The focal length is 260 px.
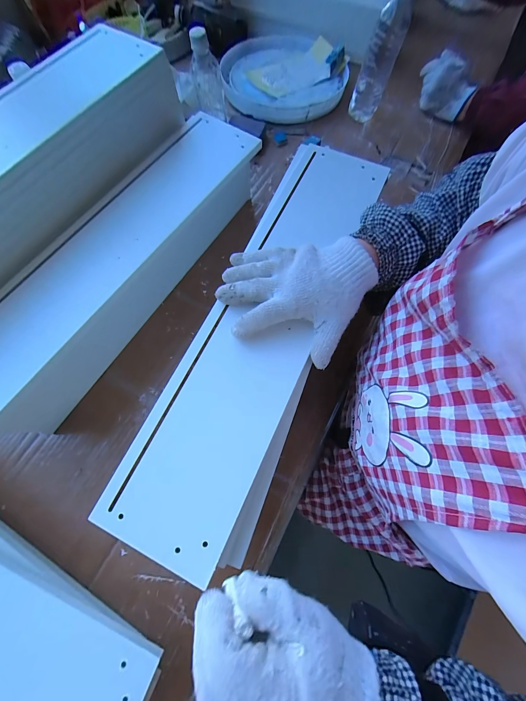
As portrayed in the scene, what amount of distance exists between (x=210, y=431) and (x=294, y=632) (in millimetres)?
170

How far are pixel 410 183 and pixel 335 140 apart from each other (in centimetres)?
22.5

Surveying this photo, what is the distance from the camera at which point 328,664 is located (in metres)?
0.173

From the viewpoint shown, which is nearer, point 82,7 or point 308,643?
point 308,643

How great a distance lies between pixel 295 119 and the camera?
63.2 centimetres

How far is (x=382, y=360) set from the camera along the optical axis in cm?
27.3

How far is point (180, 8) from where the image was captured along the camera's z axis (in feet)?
2.412

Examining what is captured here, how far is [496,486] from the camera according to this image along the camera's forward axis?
0.155 metres

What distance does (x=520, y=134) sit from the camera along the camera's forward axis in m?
0.227

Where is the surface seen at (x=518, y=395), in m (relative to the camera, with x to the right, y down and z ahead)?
(0.156, 0.027, 0.158)

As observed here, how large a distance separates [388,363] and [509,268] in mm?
118

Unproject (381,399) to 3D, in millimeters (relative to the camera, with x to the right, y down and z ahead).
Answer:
(116, 48, 254)

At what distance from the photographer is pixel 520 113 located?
22.93 inches

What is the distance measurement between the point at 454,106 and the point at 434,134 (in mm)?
76

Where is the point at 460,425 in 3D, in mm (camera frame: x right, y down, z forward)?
(140, 53, 184)

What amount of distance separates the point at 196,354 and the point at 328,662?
27.3cm

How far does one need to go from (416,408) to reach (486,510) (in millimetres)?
75

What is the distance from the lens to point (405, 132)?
2.043 feet

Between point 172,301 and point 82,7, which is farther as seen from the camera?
point 82,7

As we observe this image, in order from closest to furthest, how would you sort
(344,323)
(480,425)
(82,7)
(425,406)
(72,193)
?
1. (480,425)
2. (425,406)
3. (344,323)
4. (72,193)
5. (82,7)

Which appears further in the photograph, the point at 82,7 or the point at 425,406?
the point at 82,7

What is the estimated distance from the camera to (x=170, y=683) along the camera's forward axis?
30.5 centimetres

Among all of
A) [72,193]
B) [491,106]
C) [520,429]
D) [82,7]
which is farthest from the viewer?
[82,7]
